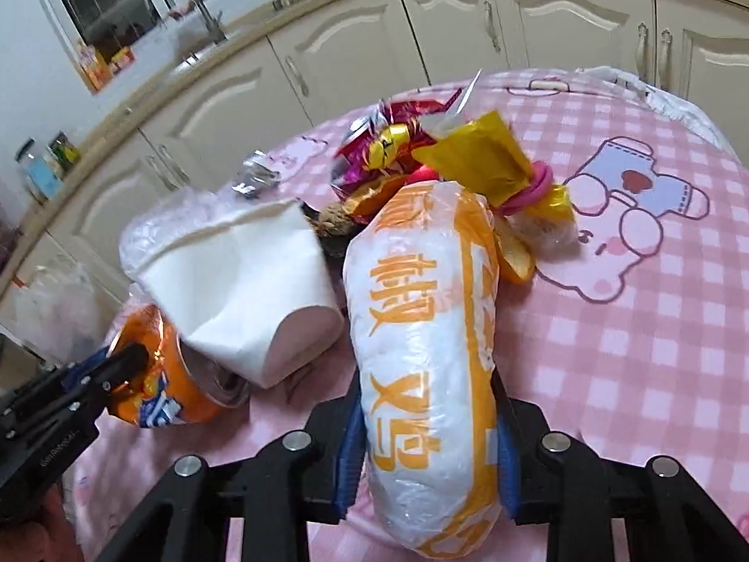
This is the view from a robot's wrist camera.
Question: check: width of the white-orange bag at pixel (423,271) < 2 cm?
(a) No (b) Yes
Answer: (a) No

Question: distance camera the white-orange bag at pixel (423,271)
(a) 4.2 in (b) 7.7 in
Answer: (a) 4.2 in

